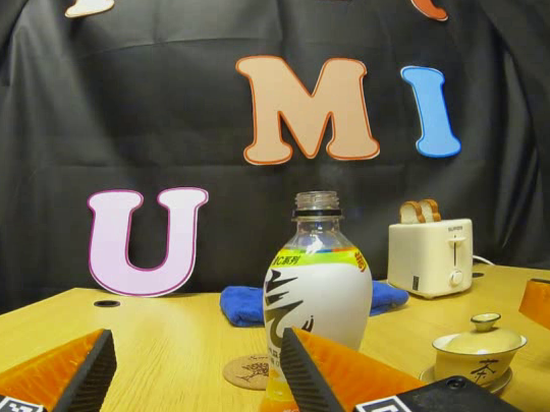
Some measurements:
extra camera distance the surface at x=387, y=99 compared to the surface at x=21, y=188: 6.5 in.
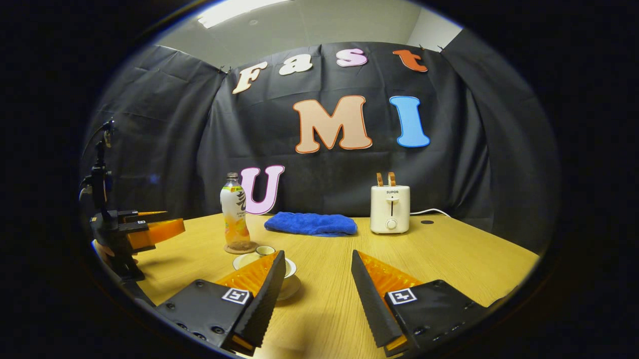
extra camera distance the bottle at x=235, y=212 compared to the surface at x=252, y=287: 10.2 in.
